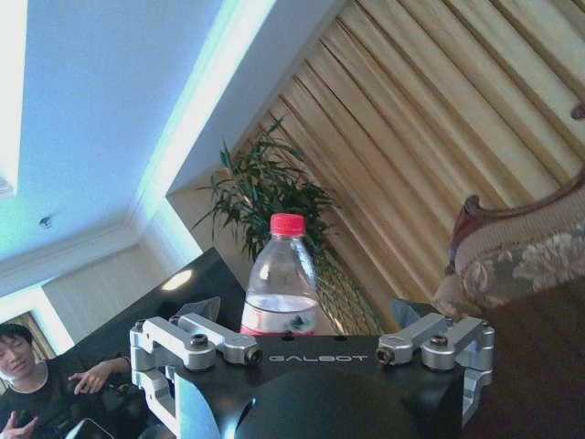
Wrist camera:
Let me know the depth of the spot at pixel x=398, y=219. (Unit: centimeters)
around 264.8 cm

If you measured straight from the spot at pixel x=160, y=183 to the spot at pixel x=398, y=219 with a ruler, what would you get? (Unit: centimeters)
around 192.6 cm

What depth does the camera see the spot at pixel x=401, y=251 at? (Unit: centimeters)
around 271.1 cm

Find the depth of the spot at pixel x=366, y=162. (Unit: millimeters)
around 2655 mm

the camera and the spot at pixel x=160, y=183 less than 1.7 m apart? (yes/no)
no

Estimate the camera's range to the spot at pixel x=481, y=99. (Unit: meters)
around 2.071 m

